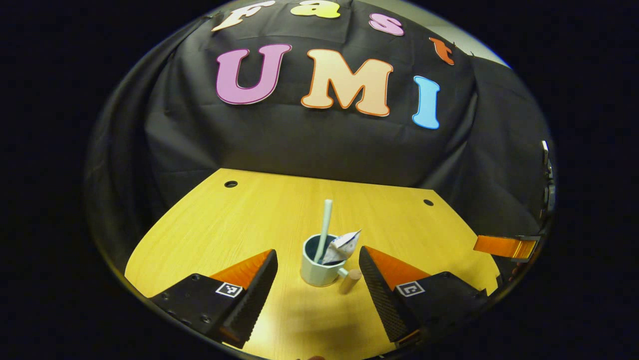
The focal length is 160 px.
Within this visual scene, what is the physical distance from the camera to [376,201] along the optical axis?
0.58 metres

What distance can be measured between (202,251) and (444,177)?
105.7cm

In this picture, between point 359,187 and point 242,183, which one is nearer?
point 242,183

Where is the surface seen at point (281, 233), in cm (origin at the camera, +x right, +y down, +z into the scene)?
(-9.8, 14.1, 38.0)

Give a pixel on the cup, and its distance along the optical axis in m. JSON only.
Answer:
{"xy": [322, 267], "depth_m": 0.203}

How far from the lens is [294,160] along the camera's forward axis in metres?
0.63

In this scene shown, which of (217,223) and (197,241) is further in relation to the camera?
(217,223)

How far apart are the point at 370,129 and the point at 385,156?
149 mm

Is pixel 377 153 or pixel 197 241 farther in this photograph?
pixel 377 153

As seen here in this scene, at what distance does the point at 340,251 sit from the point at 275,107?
559 mm

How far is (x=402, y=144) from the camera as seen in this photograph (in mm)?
600

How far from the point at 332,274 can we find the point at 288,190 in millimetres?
415

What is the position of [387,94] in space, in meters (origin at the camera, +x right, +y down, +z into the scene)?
(0.269, -0.409, 0.502)

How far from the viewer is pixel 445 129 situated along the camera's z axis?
556 millimetres

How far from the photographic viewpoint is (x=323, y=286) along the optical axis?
0.25 metres

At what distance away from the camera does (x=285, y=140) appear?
580 mm

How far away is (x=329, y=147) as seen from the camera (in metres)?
0.61

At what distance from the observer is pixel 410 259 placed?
0.32 m
